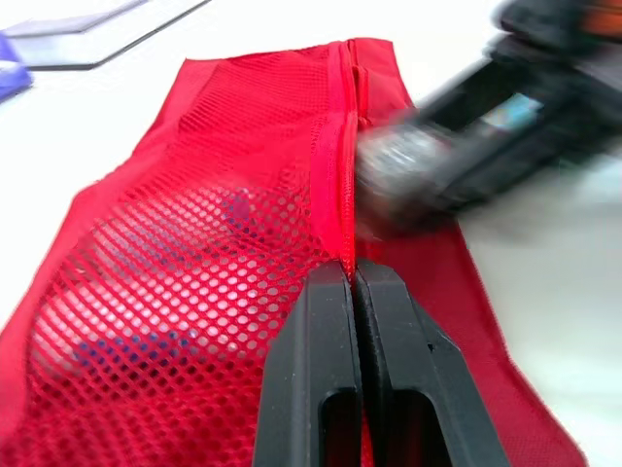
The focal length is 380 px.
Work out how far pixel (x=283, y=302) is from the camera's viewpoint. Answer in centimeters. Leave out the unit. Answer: 11.2
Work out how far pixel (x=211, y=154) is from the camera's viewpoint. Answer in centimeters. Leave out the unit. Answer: 18.4
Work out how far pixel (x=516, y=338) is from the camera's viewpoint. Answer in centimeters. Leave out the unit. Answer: 11.7
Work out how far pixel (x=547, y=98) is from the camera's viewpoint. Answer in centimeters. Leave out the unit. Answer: 12.0
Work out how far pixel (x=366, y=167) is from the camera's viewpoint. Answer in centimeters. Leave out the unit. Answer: 12.8
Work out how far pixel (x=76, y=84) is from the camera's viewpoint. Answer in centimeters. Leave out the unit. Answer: 37.5
